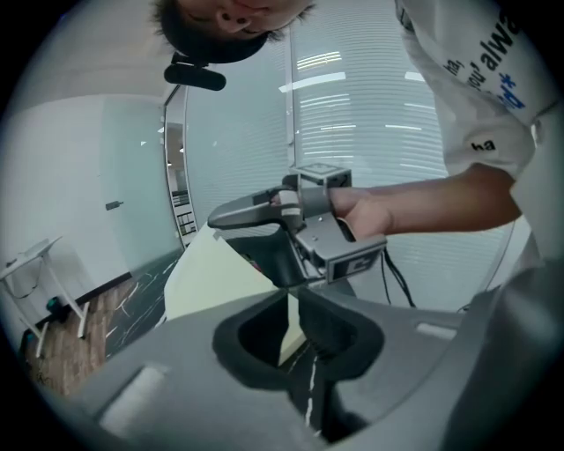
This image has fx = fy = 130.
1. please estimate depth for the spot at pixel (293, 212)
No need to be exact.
14 centimeters
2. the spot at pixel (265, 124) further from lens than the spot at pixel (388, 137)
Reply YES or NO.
YES
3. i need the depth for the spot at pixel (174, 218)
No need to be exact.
164 centimeters
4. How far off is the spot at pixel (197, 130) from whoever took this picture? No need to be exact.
81 centimeters
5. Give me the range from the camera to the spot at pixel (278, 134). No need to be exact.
55 centimeters
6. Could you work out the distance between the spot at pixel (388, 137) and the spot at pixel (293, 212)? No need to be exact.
53 centimeters
